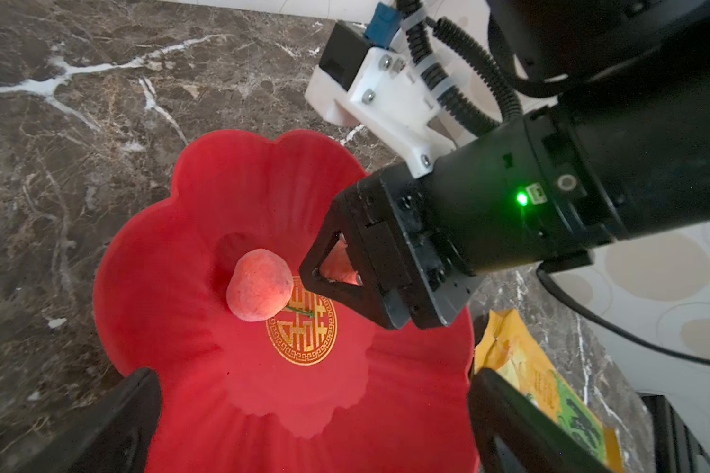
### What do the fingertips have to move, sideways, up/down and forward/back, to reach the red fruit bowl at (306,399)?
To get to the red fruit bowl at (306,399): 5 mm to the left, 115 mm down and 72 mm forward.

### How much farther forward along the approach axis is the shiny gold emblem at (303,326) than the fingertips?
Around 108 mm forward.

### Left or right of the gripper: the snack bag at (508,352)?
Right.

### What is the remaining forward travel for the fingers to reach the snack bag at (508,352)?
152 mm ahead.

### Sideways distance, fingertips to the shiny gold emblem at (303,326)?
7 mm to the left to line up with the shiny gold emblem at (303,326).

